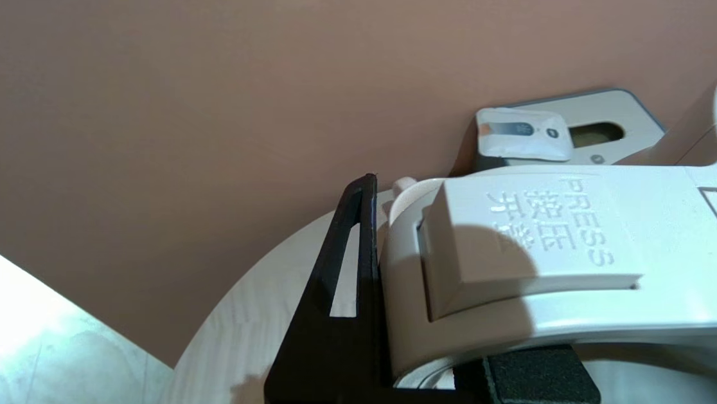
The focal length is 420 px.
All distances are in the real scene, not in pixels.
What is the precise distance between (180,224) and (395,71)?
0.971 ft

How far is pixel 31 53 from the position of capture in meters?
0.318

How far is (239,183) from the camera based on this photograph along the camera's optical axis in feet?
1.508

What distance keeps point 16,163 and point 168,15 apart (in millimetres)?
207

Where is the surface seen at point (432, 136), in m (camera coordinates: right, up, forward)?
(0.085, 0.074, 0.474)

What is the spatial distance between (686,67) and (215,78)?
1.730 ft

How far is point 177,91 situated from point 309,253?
20.8 centimetres

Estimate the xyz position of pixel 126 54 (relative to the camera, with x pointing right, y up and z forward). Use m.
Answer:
(-0.178, 0.114, 0.330)

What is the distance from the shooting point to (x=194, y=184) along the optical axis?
44.8 cm

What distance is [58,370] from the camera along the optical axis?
3.988ft

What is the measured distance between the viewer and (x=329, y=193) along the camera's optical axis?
0.511 meters

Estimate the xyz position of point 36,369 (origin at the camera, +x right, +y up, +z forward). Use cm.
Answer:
(-92.5, -48.3, 122.3)

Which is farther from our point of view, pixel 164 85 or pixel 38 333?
pixel 38 333

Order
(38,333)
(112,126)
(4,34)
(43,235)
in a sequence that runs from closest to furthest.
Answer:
(4,34), (112,126), (43,235), (38,333)

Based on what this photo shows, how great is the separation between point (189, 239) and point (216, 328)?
141 millimetres

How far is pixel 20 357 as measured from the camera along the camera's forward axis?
1248mm

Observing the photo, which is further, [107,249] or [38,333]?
[38,333]

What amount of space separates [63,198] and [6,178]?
46 mm

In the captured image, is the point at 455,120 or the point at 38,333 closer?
the point at 455,120

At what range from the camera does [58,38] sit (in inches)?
12.33

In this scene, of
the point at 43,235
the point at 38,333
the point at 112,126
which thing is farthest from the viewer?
the point at 38,333

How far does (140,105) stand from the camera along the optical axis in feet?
1.199

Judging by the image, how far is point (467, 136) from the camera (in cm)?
47.7
